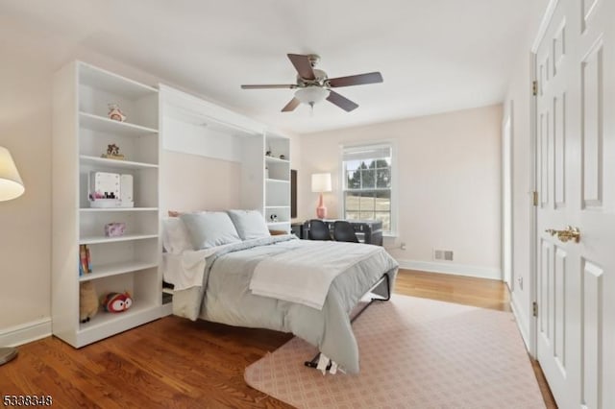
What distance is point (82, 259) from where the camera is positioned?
2480mm

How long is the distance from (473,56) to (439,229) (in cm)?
267

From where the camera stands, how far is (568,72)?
142 cm

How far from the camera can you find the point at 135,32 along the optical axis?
97.5 inches

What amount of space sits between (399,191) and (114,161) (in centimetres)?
411

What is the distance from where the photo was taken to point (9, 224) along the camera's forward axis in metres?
2.30

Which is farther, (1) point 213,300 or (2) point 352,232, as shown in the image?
(2) point 352,232

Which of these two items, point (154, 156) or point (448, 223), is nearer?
point (154, 156)

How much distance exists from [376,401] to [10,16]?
12.2 feet

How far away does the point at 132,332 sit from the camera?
2.59 metres

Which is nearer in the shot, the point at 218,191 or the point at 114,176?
the point at 114,176

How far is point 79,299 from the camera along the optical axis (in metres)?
2.39

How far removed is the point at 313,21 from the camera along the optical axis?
2334 mm

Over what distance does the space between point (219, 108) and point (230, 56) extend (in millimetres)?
891

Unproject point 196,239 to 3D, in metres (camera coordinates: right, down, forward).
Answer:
(-1.07, 0.34, 2.84)

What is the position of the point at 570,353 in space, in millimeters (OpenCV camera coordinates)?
(1239, 704, 1391)

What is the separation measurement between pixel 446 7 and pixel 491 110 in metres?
2.73

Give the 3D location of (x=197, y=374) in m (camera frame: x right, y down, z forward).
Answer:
(-0.73, 1.13, 1.95)

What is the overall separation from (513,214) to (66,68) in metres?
4.37

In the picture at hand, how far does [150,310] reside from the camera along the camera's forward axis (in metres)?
2.83

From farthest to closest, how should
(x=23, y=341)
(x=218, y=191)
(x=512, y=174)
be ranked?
(x=218, y=191) → (x=512, y=174) → (x=23, y=341)

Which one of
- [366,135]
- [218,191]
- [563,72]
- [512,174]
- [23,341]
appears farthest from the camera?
[366,135]

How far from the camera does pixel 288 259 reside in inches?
93.1
